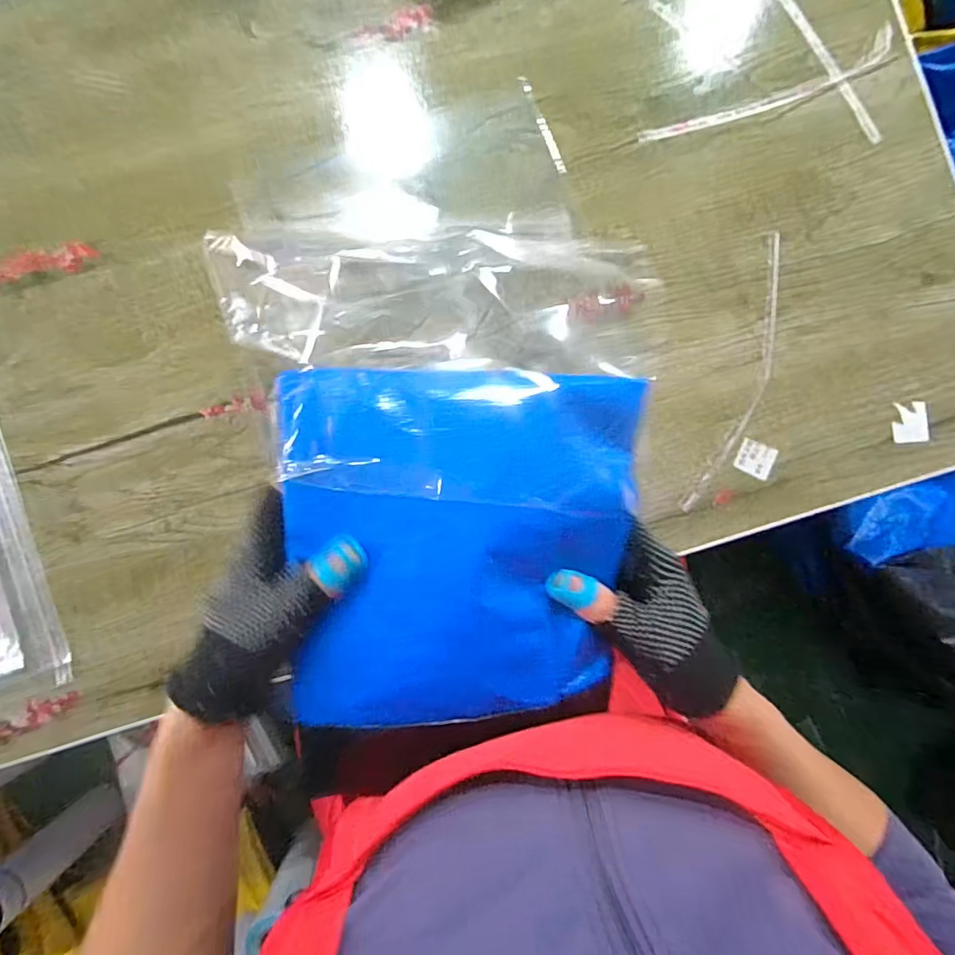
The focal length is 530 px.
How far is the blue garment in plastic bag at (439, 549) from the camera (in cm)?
29.3
